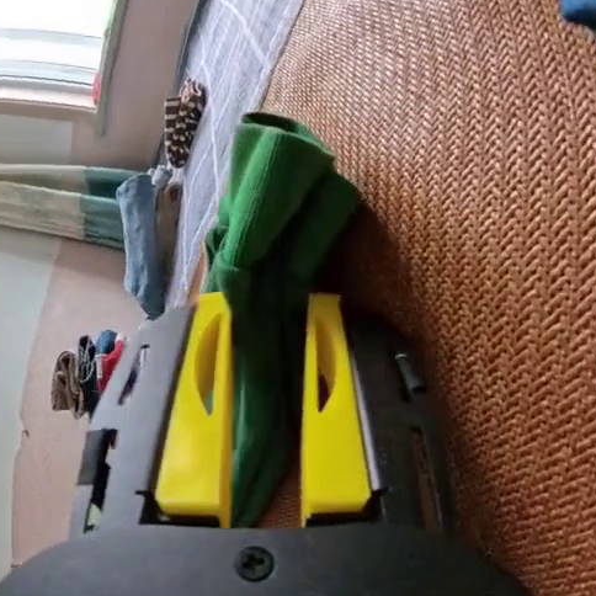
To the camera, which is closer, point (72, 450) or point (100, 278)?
point (72, 450)

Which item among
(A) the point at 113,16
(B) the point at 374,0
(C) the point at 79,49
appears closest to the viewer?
(B) the point at 374,0

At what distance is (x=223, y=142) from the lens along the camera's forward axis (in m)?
0.618

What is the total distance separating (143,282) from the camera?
3.180 ft

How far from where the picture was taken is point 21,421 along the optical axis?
135.6cm

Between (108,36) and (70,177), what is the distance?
35.72 inches

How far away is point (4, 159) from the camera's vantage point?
1.692 m

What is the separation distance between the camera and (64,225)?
201.9 centimetres

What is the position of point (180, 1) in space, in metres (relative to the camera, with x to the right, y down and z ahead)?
(-0.614, -1.595, 1.386)

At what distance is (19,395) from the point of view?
1419mm

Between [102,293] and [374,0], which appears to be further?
[102,293]

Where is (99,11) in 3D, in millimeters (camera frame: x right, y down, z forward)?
(-1278, -1883, 1560)

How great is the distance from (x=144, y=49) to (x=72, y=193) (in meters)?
0.994

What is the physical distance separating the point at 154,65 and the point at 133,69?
126mm

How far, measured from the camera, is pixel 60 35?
1.594m

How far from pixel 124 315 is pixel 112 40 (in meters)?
1.656

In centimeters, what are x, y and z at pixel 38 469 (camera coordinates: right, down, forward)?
(-126.6, 84.4, 127.5)

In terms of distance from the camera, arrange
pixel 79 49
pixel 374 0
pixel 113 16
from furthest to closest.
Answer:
1. pixel 79 49
2. pixel 113 16
3. pixel 374 0

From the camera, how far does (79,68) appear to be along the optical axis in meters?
1.821

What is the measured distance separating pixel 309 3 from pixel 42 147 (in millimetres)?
2302

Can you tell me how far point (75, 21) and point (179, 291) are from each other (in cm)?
230.8

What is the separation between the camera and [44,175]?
1759 mm
